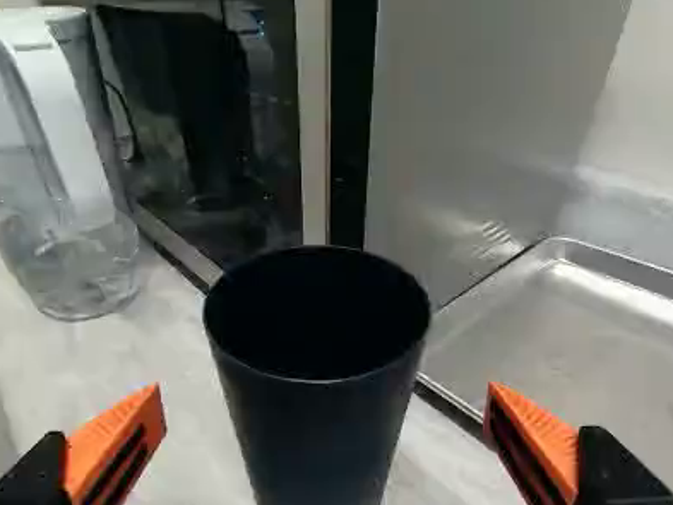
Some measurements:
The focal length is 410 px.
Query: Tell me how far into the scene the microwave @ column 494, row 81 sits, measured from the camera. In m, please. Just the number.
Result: 0.285
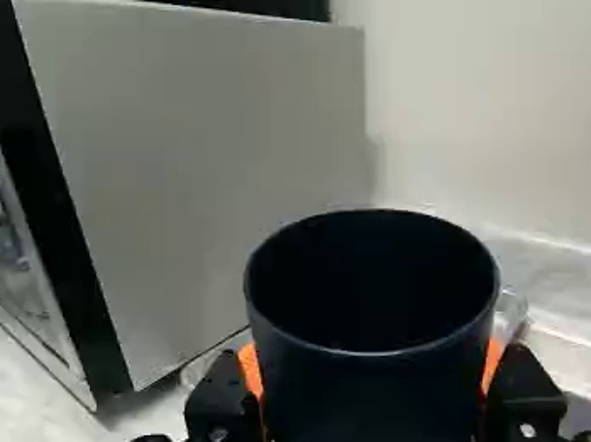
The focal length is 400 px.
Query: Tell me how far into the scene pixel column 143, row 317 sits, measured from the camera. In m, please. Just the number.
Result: 0.346
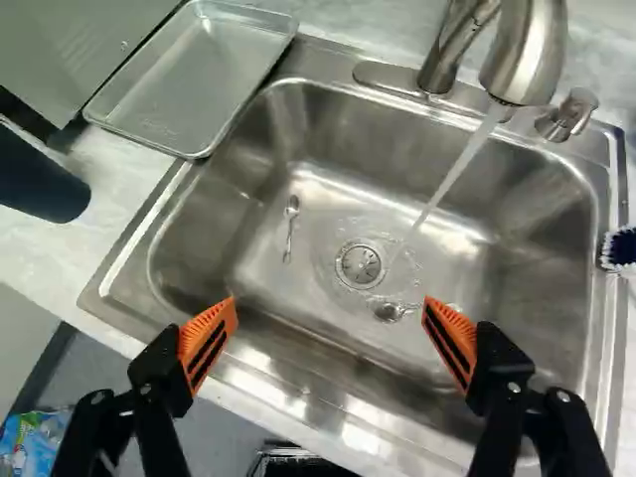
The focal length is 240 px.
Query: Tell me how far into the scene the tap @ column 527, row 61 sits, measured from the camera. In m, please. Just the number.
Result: 0.144
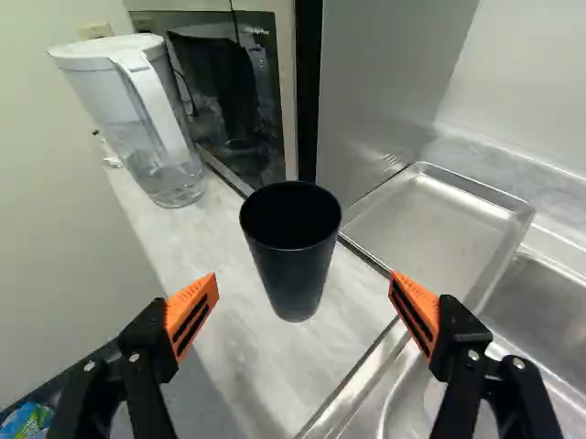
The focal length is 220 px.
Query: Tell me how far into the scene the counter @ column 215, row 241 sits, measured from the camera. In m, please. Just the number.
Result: 0.380
